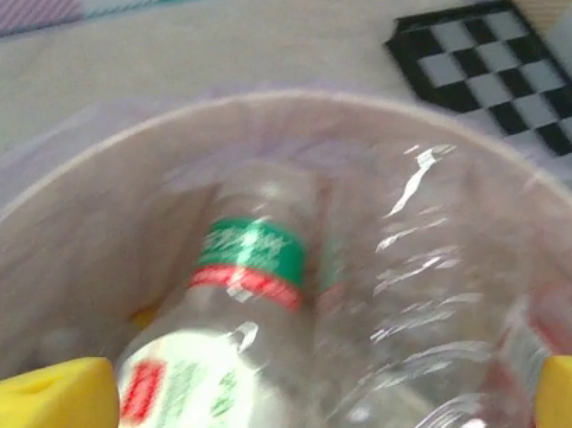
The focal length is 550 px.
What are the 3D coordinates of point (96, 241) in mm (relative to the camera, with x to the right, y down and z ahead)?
(-72, 10, 213)

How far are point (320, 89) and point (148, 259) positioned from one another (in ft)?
0.367

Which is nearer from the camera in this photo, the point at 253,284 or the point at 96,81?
the point at 253,284

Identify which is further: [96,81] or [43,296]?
[96,81]

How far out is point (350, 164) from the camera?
0.727 feet

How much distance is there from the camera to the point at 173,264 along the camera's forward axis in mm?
271

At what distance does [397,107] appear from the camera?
0.684 feet

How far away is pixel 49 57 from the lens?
0.549m

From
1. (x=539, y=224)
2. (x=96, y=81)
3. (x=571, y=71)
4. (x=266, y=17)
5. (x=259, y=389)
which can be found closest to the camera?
(x=259, y=389)

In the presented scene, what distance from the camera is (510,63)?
605 millimetres

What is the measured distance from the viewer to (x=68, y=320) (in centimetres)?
22.6

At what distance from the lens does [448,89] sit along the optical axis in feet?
1.872

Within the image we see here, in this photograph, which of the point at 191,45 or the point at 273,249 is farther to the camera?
the point at 191,45

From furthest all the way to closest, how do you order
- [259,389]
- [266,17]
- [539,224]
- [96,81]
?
[266,17] > [96,81] > [539,224] > [259,389]

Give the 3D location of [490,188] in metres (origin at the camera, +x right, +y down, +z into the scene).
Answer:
(0.082, -0.010, 0.214)

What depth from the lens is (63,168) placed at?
0.177 metres

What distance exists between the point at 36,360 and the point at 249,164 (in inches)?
4.24

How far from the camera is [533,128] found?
1.860 ft

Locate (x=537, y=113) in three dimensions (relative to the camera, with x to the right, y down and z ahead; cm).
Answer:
(27.7, -11.1, 57.8)

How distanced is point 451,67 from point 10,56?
1.493ft

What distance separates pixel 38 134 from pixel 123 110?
36.6 cm

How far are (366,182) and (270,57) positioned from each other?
0.414 meters

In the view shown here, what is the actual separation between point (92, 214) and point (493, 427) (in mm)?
150
